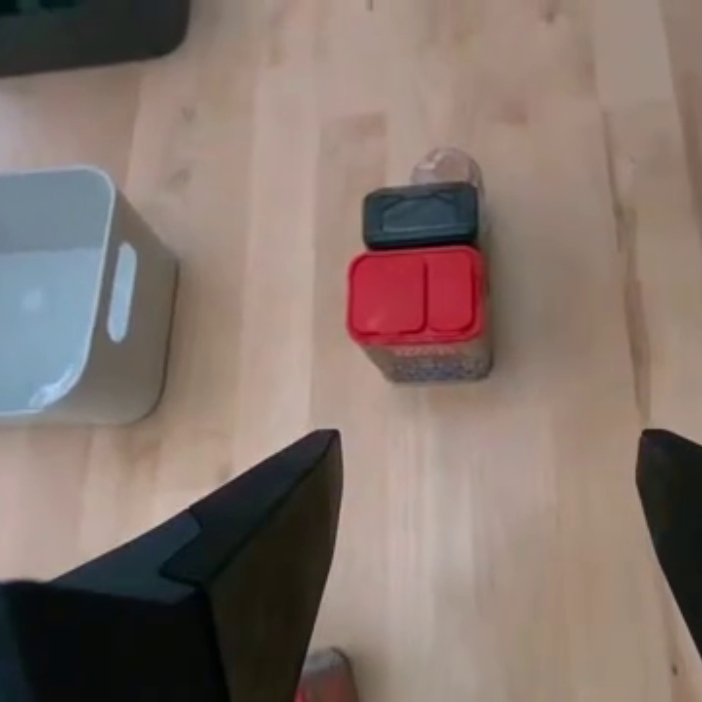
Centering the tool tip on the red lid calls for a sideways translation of 17 mm left.
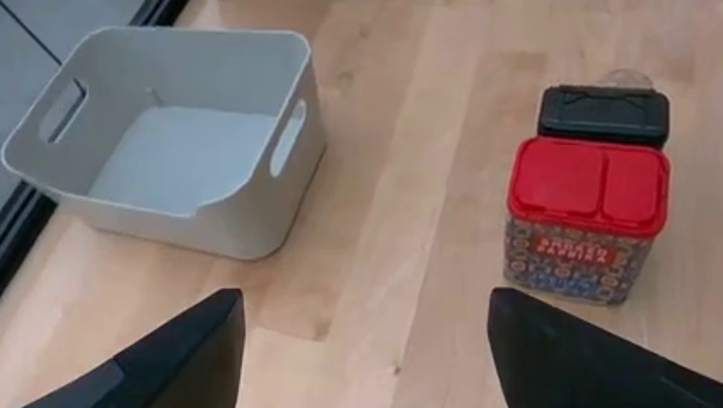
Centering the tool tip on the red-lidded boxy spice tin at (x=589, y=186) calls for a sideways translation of 114 mm right.
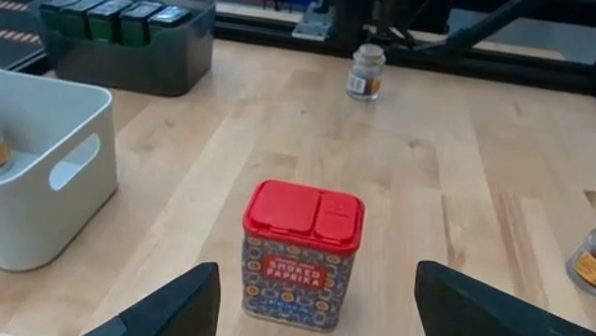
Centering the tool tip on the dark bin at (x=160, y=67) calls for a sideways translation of 141 mm left.
